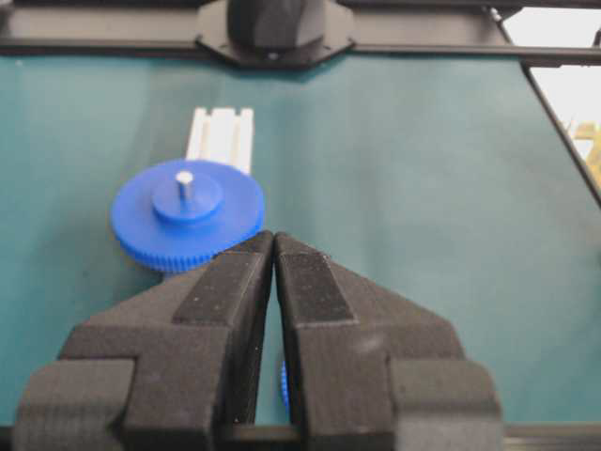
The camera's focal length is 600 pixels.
Input: Using depth, how far is the point at (557, 171) from the point at (123, 135), in cm?
Output: 40.1
Input: Please report the distance between the lens and the point at (397, 427). Measure in cm.
Output: 7.4
Input: distance camera the point at (327, 130)
Measure in cm.
Output: 57.5
Input: Measure how much further back the point at (416, 169) is relative to the point at (592, 406). Measure in cm.
Output: 17.5
Input: depth from camera for the point at (40, 311)
Measure in cm.
Output: 40.2
Input: Calculate the distance from the point at (592, 406) to the point at (397, 427). Measure in cm.
Output: 34.4
Input: Checking: how far is the point at (557, 171) from my camera right now, in cm?
Output: 54.6
